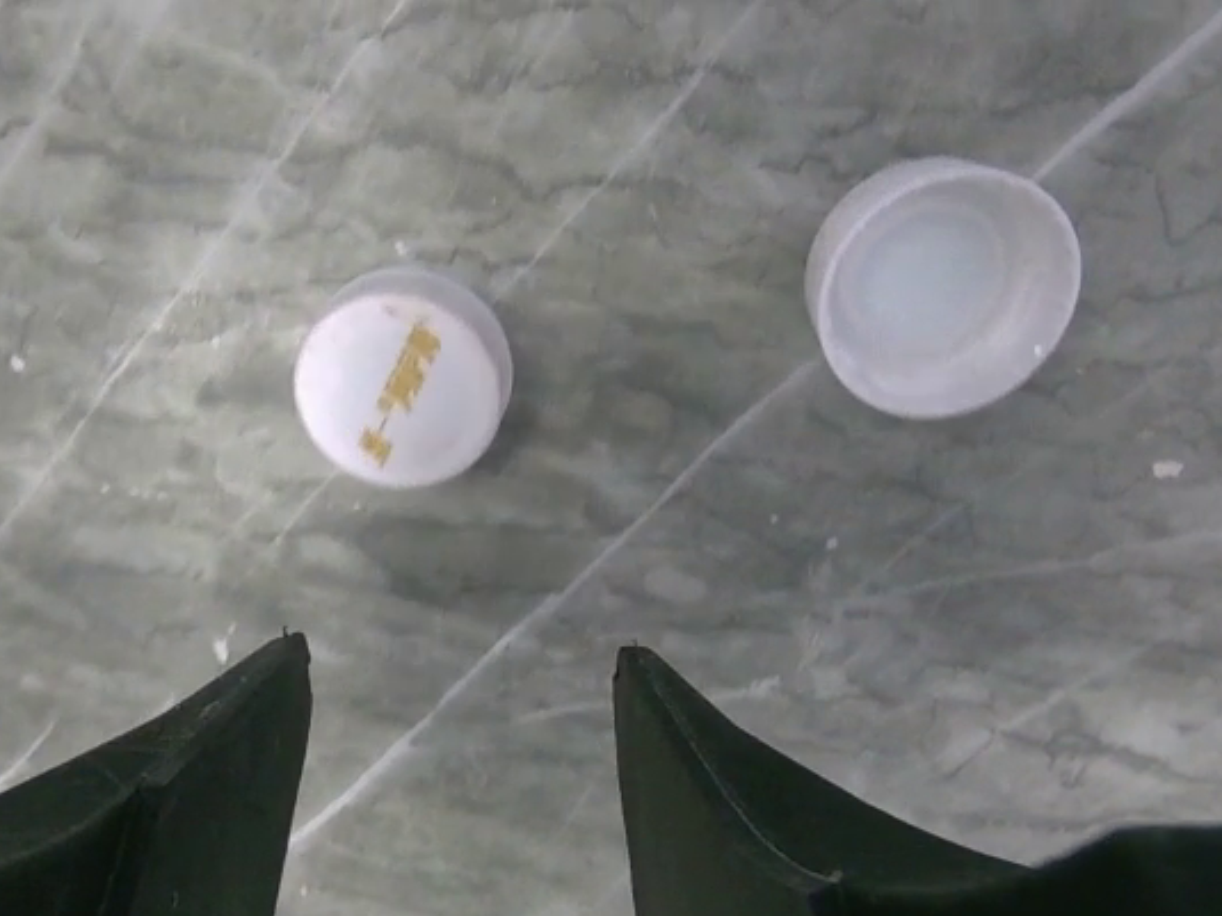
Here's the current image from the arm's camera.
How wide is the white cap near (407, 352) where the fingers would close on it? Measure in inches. 1.1 in.
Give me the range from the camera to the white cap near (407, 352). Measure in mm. 135 mm.
